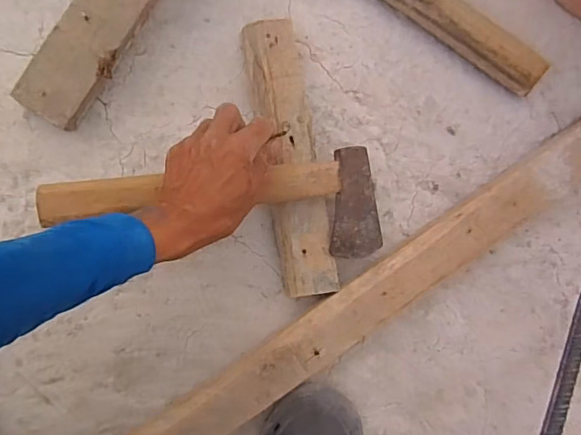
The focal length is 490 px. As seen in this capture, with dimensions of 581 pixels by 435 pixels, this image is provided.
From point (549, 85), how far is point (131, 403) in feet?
2.054

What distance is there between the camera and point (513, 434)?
596 mm

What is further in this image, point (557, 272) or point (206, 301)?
point (557, 272)

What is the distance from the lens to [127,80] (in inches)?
21.53

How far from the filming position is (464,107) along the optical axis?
60.2 cm

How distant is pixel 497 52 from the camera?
58.3 centimetres

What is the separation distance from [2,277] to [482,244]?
471 millimetres

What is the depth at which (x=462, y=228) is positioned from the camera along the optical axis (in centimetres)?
55.3

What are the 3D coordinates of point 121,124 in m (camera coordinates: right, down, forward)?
(-0.185, -0.102, 0.542)

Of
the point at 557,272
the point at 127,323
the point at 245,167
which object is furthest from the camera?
the point at 557,272

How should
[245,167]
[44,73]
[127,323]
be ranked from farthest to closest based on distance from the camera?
[127,323], [44,73], [245,167]

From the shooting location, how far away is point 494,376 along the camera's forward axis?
598mm

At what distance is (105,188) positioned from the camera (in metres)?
0.482

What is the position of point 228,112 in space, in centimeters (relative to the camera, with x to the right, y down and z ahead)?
(-5.7, -9.6, 45.2)

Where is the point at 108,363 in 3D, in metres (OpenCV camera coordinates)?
(-0.194, 0.156, 0.529)

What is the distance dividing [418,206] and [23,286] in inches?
16.78

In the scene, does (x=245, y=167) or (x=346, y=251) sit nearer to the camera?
(x=245, y=167)

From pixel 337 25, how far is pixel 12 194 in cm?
40.5

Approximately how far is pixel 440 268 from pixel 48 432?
1.484 ft

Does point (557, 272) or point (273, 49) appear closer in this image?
point (273, 49)

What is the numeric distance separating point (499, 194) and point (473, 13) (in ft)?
0.689

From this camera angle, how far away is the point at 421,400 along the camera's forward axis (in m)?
0.581

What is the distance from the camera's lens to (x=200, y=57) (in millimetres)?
558
